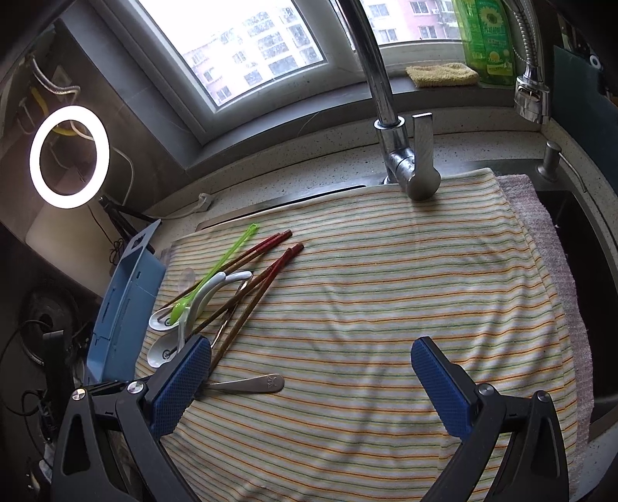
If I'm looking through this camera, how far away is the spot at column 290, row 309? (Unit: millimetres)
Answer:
Roughly 222 mm.
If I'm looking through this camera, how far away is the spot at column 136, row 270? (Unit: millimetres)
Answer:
Roughly 327 mm.
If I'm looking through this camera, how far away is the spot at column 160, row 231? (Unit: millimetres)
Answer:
Roughly 550 mm.
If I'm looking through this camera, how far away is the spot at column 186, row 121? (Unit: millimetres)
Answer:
Roughly 450 mm.
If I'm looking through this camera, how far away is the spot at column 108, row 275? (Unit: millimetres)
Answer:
Roughly 494 mm.
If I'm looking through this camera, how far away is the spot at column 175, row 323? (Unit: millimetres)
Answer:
Roughly 261 mm.
